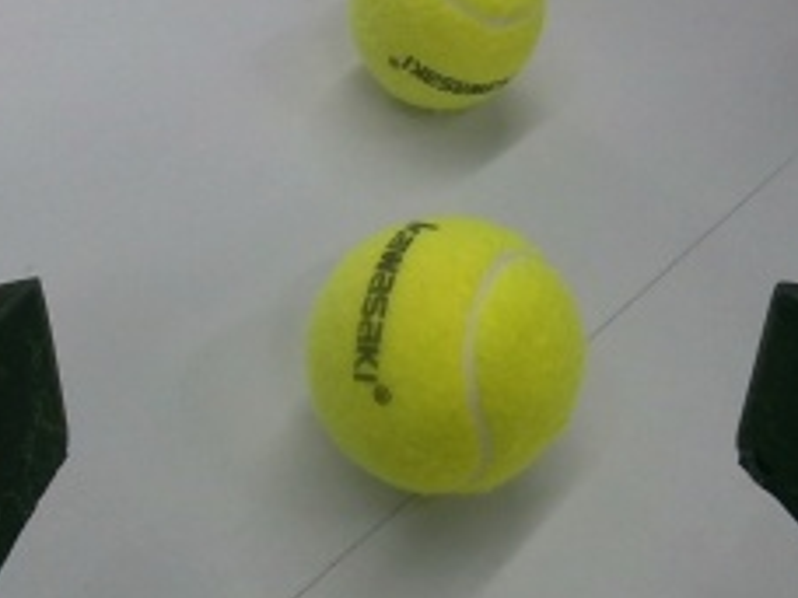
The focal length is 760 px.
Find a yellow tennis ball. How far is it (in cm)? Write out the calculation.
Position in the image: (442, 15)
Opposite edges: (355, 36), (537, 36)
Size in pixels = 537 - 355 = 182 px
True size ≈ 5.9 cm
Depth = focal length * true size / size in pixels = 760 * 5.9 / 182 = 24.6 cm
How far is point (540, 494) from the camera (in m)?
0.200
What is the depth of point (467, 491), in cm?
17.6
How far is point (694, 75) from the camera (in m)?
0.300
